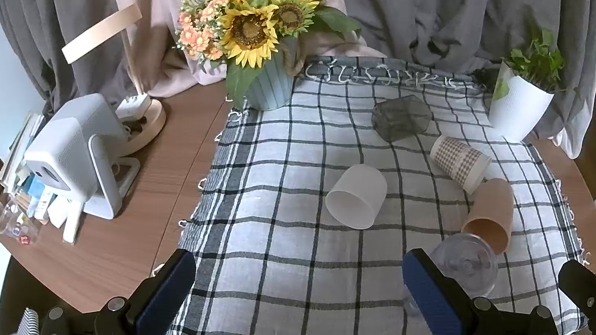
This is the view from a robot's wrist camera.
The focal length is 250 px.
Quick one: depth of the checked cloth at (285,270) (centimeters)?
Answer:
Its depth is about 30.0 cm.
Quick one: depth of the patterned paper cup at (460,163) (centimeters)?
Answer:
Its depth is about 32.5 cm.
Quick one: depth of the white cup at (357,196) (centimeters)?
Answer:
Its depth is about 28.5 cm.
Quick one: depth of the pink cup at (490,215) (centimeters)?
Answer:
Its depth is about 24.6 cm.
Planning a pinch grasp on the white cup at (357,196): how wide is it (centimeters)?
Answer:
I'd say 6.4 cm.
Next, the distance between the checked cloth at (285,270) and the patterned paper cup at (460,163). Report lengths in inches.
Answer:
Around 11.6 in, point to point.
